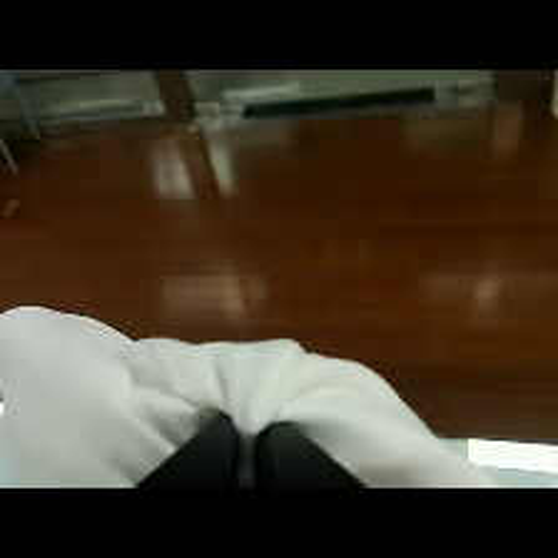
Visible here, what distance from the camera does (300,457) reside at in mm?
149

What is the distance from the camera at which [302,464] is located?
0.471 ft

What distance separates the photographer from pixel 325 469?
0.462 feet

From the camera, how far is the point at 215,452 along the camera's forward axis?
15.3 centimetres
